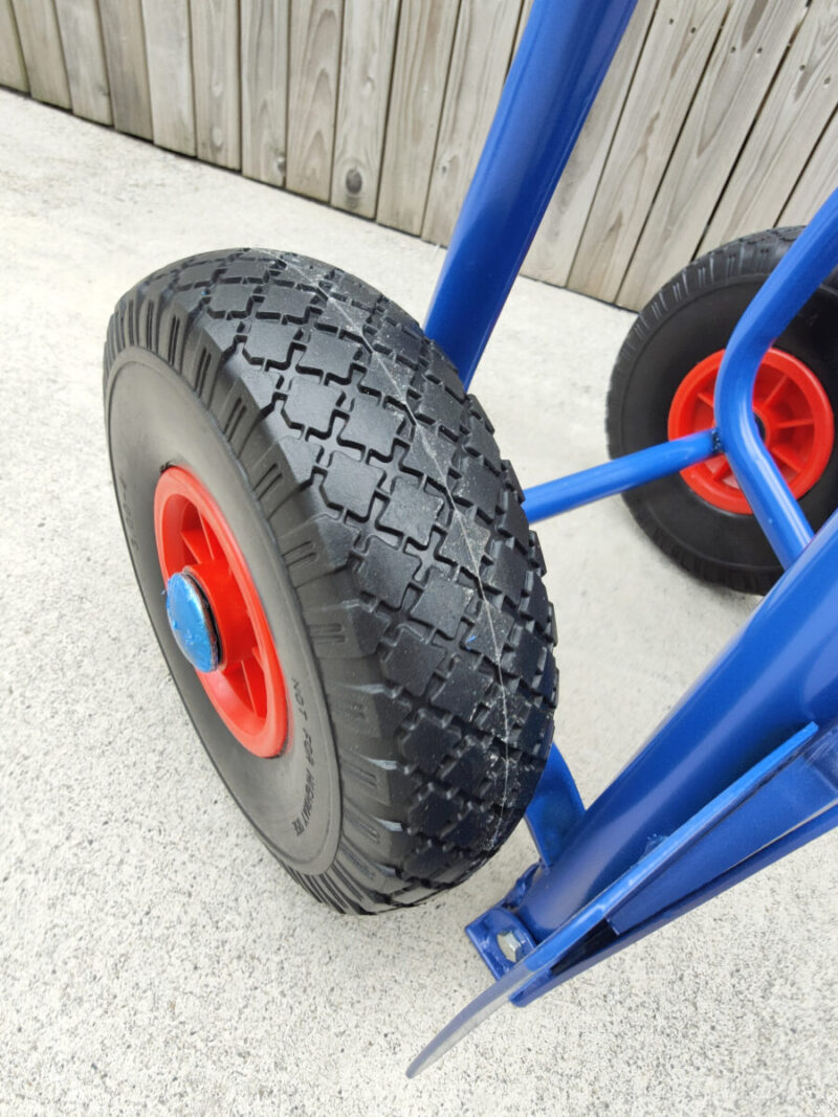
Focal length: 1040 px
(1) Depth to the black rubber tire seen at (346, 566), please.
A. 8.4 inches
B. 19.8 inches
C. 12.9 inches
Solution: C. 12.9 inches
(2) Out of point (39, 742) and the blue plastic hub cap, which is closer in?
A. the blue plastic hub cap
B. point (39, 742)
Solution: A. the blue plastic hub cap
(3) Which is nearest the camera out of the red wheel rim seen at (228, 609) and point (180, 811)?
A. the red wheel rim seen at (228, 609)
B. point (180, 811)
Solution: A. the red wheel rim seen at (228, 609)
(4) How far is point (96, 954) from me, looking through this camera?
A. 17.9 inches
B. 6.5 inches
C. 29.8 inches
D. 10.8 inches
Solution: A. 17.9 inches
